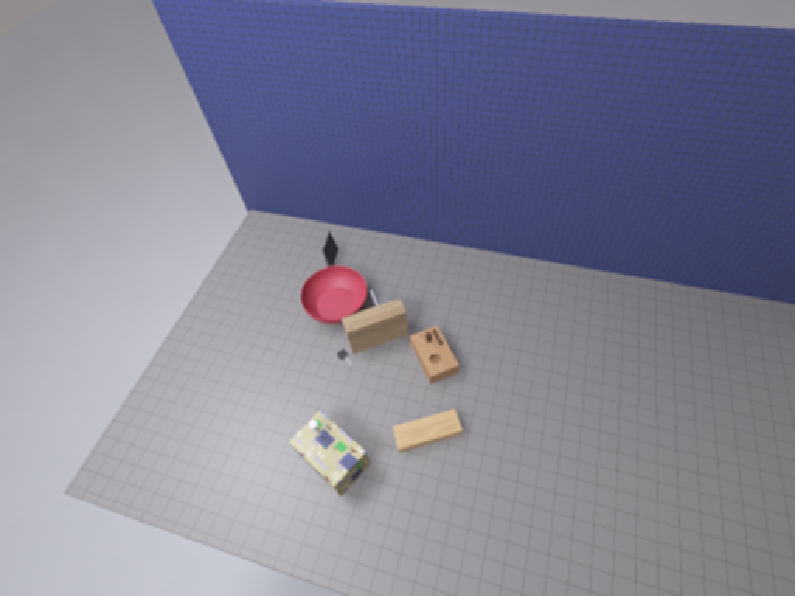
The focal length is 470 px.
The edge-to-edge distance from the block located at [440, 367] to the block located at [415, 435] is 7 cm.
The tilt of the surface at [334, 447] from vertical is 90 deg.
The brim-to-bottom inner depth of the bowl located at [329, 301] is 4 cm.
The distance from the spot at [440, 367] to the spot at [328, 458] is 27 cm.
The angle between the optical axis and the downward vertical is 36 deg.
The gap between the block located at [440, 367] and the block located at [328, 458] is 19 cm.
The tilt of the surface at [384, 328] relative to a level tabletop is 89 deg.
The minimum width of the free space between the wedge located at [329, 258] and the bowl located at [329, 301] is 4 cm.
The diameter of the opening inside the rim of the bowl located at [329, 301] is 14 cm.
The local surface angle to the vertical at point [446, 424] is 89 deg.
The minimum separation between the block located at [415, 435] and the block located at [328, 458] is 6 cm.
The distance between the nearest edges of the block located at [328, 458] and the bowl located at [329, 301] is 21 cm.
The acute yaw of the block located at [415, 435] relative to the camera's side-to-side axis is 15 deg.
